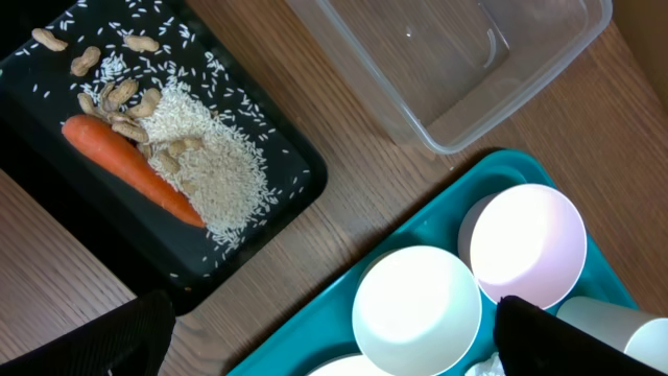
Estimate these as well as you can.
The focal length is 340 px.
Turned upside down, would this picture show the carrot @ (108, 149) on the gripper's right?
yes
In the camera view, which side of the carrot @ (108, 149), right or left, faces away from the gripper?
left
